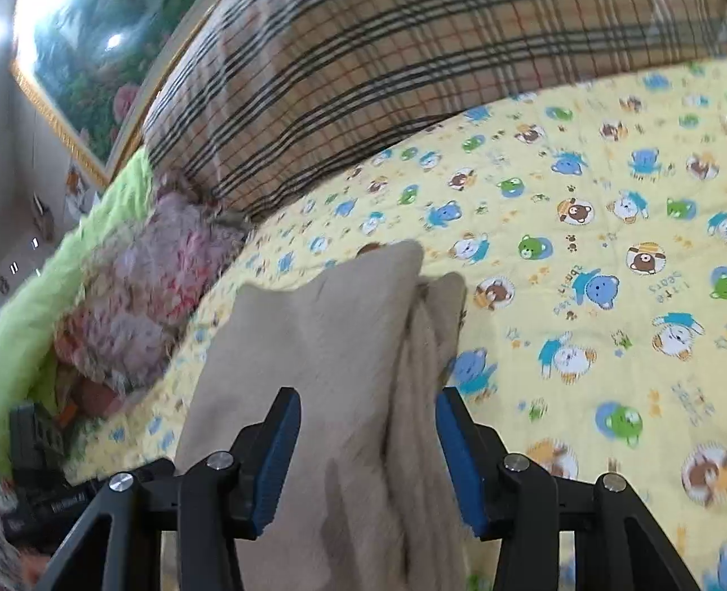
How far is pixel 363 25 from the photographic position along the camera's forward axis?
0.337 meters

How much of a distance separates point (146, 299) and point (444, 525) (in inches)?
23.91

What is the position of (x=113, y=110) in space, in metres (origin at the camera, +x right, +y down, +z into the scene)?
(-0.871, -0.651, 0.845)

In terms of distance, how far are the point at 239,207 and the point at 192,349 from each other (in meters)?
0.293

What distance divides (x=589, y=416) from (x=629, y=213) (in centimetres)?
16.9

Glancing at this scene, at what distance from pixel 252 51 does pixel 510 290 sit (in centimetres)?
46.9

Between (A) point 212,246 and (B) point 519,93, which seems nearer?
(B) point 519,93

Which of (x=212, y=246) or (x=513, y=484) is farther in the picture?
(x=212, y=246)

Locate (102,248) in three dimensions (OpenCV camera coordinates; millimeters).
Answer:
(-504, -94, 528)

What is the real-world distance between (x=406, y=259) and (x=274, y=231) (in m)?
0.385

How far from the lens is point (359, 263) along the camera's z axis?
27.4cm

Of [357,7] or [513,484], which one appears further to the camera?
[357,7]

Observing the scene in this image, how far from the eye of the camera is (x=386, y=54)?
14.33 inches

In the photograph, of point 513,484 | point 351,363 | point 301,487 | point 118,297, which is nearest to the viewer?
point 513,484

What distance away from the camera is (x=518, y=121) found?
316 millimetres

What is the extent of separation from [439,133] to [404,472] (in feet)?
1.253

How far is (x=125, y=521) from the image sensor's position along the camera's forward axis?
4.9 centimetres

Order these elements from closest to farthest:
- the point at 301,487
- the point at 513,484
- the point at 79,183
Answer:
the point at 513,484, the point at 301,487, the point at 79,183

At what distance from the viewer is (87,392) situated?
519mm

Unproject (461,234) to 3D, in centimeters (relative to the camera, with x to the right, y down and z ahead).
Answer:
(8.7, -5.5, 29.6)

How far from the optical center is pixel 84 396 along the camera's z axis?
518mm

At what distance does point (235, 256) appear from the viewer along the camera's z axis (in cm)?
62.8

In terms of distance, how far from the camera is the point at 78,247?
531 mm
